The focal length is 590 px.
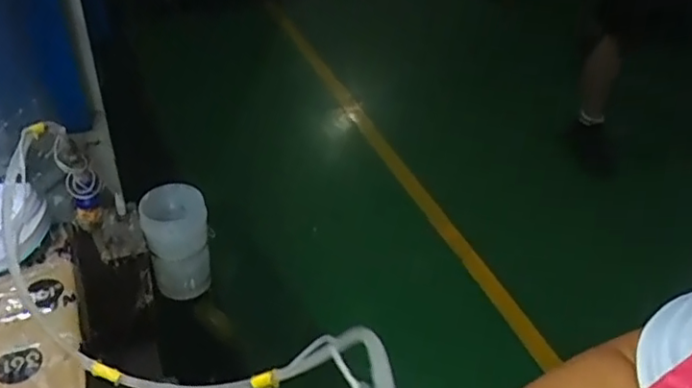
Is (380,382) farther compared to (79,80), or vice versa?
(79,80)

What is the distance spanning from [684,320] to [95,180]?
0.504 meters

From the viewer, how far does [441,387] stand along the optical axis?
1.766 metres

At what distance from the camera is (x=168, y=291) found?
2.393 ft

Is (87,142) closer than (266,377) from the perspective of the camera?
No

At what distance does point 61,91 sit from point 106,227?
15.7 centimetres

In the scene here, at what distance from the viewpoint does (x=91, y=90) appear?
0.718 m

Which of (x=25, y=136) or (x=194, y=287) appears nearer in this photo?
(x=25, y=136)

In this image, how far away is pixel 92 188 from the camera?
22.66 inches

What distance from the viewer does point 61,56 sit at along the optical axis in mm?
636

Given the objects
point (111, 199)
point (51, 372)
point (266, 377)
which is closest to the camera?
point (266, 377)

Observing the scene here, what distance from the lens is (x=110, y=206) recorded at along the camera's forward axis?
2.208 ft

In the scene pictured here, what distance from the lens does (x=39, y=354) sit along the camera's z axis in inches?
18.37

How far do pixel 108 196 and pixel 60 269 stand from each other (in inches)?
6.30

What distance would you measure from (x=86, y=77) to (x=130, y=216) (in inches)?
6.88

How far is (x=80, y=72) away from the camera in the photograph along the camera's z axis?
0.683m

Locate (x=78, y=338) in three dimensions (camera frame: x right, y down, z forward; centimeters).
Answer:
(-21.8, 11.8, 48.2)

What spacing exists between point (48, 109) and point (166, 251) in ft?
0.651

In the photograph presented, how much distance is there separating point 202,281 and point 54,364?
10.58 inches

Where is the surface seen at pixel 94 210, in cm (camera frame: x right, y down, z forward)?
(-24.9, 1.7, 58.6)

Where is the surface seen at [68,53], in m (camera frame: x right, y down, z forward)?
(-0.304, -0.154, 0.647)

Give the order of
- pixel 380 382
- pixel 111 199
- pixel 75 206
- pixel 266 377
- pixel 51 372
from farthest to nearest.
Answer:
pixel 111 199, pixel 75 206, pixel 51 372, pixel 266 377, pixel 380 382

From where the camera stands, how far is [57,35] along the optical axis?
24.33 inches
